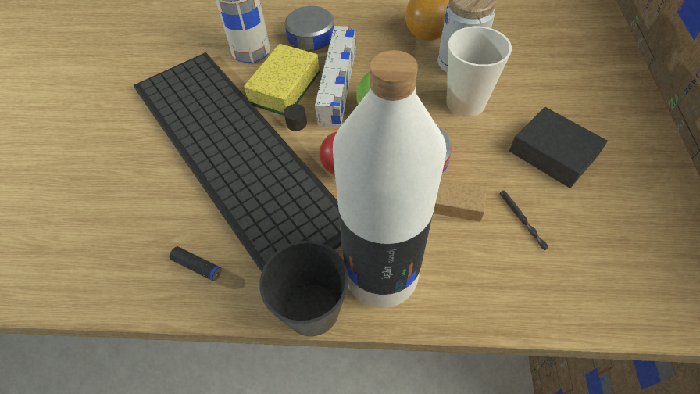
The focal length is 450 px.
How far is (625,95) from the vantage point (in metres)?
0.70

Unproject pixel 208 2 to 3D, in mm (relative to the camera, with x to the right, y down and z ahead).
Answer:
(-271, -373, 871)

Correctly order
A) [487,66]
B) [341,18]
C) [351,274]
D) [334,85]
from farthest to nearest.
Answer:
[341,18] > [334,85] > [487,66] > [351,274]

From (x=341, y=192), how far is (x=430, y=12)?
48.0 centimetres

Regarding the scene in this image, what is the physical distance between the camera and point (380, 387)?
1341mm

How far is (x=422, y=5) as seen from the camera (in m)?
0.73

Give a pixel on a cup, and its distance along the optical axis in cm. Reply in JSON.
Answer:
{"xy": [473, 77], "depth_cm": 60.9}

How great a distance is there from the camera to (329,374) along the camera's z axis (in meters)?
1.36

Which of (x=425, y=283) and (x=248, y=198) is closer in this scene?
(x=425, y=283)

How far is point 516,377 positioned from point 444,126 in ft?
3.26

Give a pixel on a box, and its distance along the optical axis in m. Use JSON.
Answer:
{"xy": [336, 77], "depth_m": 0.675}

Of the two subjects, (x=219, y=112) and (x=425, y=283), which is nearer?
(x=425, y=283)

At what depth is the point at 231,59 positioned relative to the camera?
775 millimetres

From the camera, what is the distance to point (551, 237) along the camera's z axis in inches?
22.20

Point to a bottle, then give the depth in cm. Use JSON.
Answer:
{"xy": [387, 183], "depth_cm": 32.4}

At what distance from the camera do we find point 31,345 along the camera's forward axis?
1.45 metres

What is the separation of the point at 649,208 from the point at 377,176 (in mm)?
449

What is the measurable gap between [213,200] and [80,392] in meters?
1.15

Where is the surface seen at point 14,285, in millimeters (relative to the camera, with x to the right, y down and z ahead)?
(-408, 108, 551)

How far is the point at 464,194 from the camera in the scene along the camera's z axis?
1.885ft
